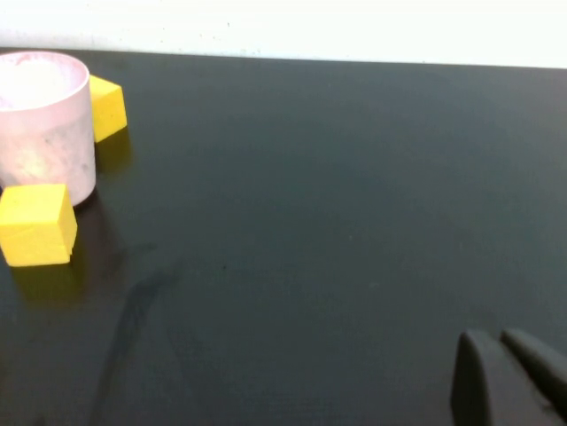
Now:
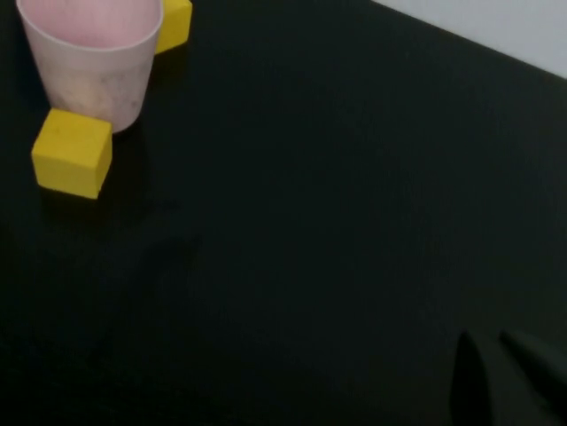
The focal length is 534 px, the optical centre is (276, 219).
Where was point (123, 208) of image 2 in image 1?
[99, 261]
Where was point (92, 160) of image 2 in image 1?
[53, 214]
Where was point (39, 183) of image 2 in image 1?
[9, 263]
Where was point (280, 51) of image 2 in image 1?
[215, 109]
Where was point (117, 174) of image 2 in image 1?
[86, 236]
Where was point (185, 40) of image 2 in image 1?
[125, 124]
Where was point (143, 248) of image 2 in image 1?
[129, 289]
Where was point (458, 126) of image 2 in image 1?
[400, 120]
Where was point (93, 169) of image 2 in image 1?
[56, 222]
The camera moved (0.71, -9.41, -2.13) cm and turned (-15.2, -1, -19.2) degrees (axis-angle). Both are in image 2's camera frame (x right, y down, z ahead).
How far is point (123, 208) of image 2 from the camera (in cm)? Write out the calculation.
Same point in image 1: (99, 261)
Lens distortion: small
Without the rotation = (99, 261) rotated by (15.2, 1, 19.2) degrees = (124, 60)
Parallax in y = 60 - 208 = -148 px
Pixels from centre = 60 - 219 = -159 px
Depth = (focal length * move down - pixels from centre * move ahead) / parallax = (534 * (-9.41) - (-159) * (-2.13)) / (-148) = (-5024.94 - 338.67) / (-148) = -5363.61 / (-148) = 36.2 cm
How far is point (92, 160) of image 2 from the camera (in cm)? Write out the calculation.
Same point in image 1: (53, 214)
Lens distortion: small
Without the rotation = (53, 214) rotated by (15.2, 1, 19.2) degrees = (90, -5)
Parallax in y = -5 - 160 = -165 px
Pixels from centre = -5 - 219 = -224 px
Depth = (focal length * move down - pixels from centre * move ahead) / parallax = (534 * (-9.41) - (-224) * (-2.13)) / (-165) = (-5024.94 - 477.12) / (-165) = -5502.06 / (-165) = 33.3 cm
